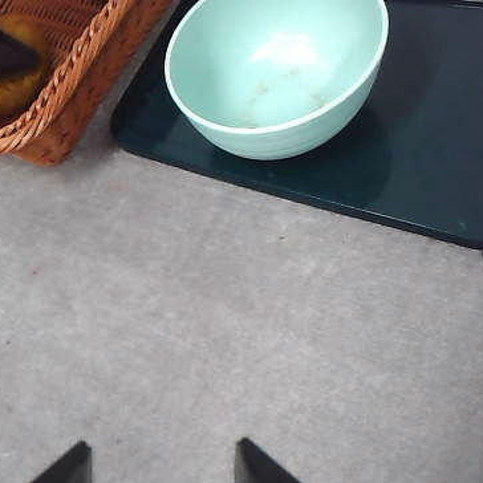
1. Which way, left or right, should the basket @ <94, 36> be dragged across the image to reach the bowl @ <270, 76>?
right
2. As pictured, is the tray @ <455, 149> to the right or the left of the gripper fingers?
right
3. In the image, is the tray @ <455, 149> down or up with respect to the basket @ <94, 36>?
down
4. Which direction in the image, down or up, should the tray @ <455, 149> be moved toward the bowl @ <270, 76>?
up
